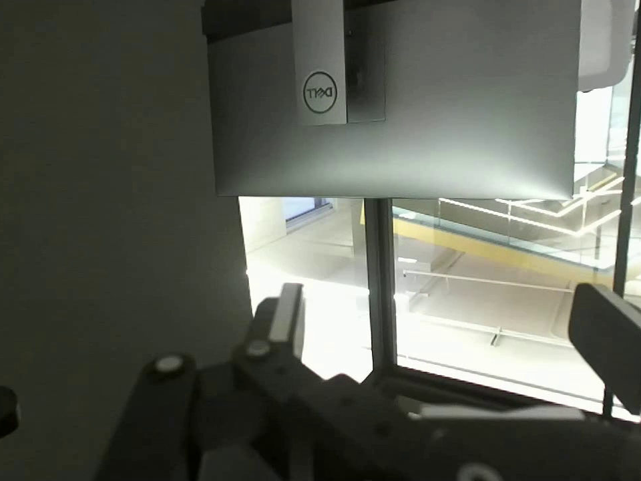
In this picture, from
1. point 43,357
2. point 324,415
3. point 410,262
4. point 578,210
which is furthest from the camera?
point 410,262

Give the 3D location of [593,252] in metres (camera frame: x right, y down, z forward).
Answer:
(2.316, 0.099, 4.044)

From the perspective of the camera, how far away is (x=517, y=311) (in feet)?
13.778

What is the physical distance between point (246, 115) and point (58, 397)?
2.878ft

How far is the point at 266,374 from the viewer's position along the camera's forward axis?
10.7 cm

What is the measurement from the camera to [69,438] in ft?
4.225

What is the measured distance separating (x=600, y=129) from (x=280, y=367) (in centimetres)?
466.5

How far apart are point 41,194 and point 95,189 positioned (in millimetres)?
124

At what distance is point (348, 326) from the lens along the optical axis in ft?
12.636

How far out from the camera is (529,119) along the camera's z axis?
61.1 centimetres

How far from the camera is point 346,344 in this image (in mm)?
3756

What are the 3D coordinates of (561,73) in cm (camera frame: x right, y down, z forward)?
(29.4, -20.3, 58.3)

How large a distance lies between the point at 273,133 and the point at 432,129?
286 millimetres

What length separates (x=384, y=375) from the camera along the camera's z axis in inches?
127.43

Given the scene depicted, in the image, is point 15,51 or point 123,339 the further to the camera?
point 123,339

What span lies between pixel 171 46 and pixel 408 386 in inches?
95.19

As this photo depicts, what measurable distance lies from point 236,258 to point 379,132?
40.32 inches

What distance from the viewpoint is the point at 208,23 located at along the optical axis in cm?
87.6

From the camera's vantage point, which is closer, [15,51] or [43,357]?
[15,51]

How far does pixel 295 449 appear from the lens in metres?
0.098

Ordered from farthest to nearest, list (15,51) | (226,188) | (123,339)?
1. (123,339)
2. (15,51)
3. (226,188)

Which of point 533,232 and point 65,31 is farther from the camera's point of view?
point 533,232

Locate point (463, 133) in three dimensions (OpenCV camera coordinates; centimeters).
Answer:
(19.5, -14.6, 66.1)
